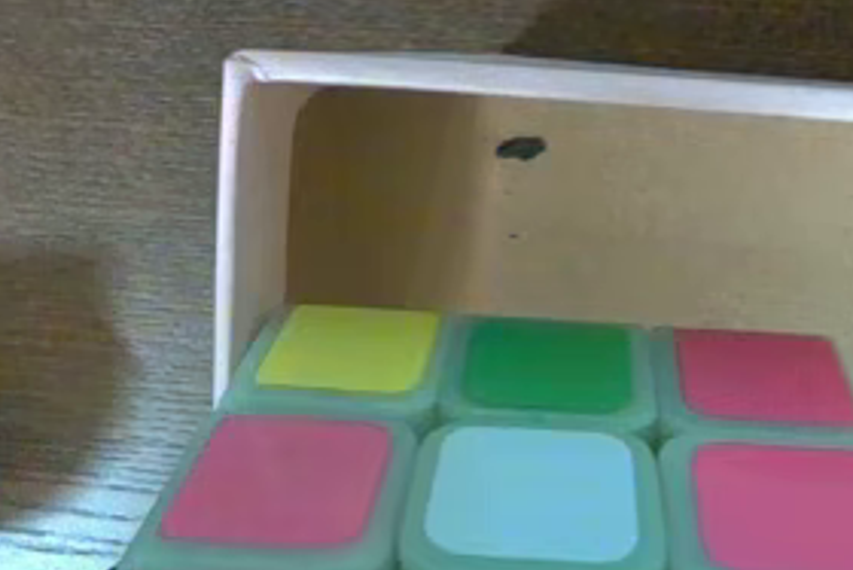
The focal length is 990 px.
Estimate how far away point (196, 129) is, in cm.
20.6
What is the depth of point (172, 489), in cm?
7.7
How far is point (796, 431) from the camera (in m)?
0.083
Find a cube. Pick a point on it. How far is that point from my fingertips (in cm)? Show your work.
Where the fingertips would meet: at (491, 568), depth ≈ 9.5 cm
Cube: at (534, 507), depth ≈ 7.4 cm
Forward = object depth − fingertip depth = 7.4 − 9.5 = -2.1 cm
Right of the fingertips ≈ 0.3 cm
Down from the fingertips ≈ -1.2 cm
Distance = √(forward² + right² + down²) = √((-2.1)² + 0.3² + (-1.2)²) = 2.4 cm
